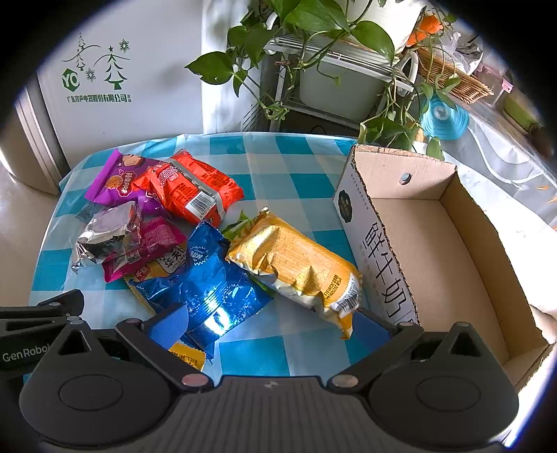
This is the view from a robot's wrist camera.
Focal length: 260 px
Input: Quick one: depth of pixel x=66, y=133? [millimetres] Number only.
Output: 484
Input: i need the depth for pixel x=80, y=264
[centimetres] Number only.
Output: 19.7
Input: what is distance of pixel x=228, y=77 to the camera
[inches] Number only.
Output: 10.6
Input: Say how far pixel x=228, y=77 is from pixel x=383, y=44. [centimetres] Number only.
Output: 19.4
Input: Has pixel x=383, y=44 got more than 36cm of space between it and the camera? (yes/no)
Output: no
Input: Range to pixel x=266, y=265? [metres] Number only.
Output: 0.189
